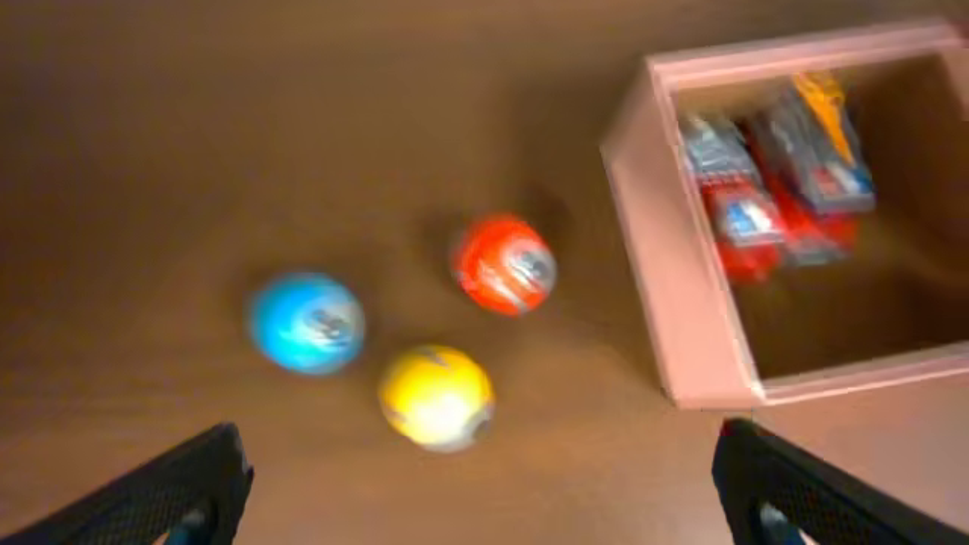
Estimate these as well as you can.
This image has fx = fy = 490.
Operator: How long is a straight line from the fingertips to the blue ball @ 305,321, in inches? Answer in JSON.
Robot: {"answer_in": 8.4}
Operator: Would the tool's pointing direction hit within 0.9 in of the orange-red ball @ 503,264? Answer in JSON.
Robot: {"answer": false}
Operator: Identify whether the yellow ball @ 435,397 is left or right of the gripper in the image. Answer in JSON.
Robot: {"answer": "left"}
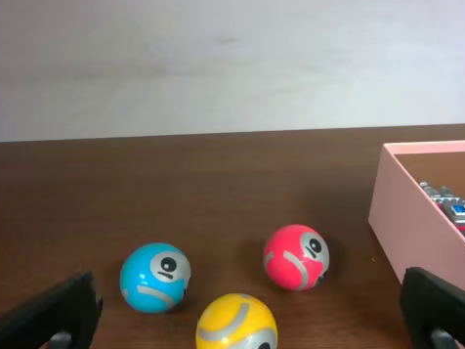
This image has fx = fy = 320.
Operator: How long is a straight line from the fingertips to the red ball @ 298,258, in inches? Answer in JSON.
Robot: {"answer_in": 7.1}
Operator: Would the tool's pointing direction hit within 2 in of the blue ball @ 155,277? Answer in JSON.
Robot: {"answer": false}
